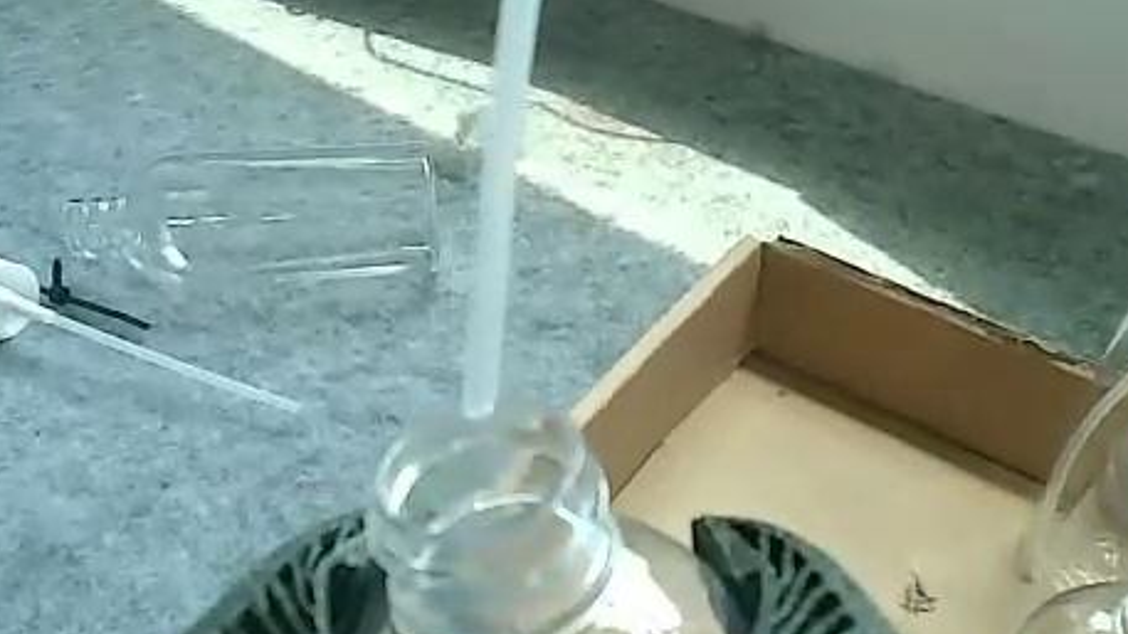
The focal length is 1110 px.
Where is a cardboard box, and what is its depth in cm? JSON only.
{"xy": [810, 398], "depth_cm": 32.2}
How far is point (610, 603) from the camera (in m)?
0.11
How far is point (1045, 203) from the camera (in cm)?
41.4
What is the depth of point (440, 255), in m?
0.37
